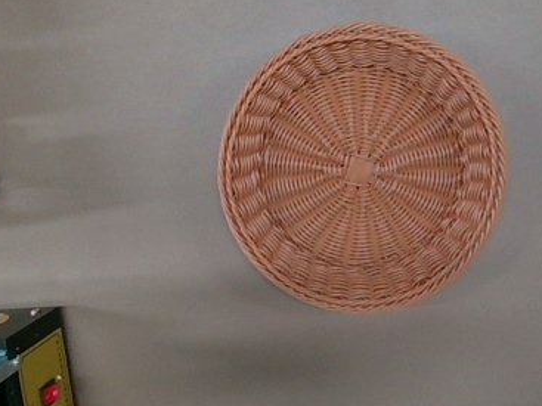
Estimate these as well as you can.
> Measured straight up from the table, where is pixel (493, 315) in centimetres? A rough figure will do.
It's 0 cm up.
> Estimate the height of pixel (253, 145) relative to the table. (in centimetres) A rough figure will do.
It's 3 cm up.
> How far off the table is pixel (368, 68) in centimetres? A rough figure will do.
It's 2 cm up.
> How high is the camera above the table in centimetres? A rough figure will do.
It's 64 cm up.
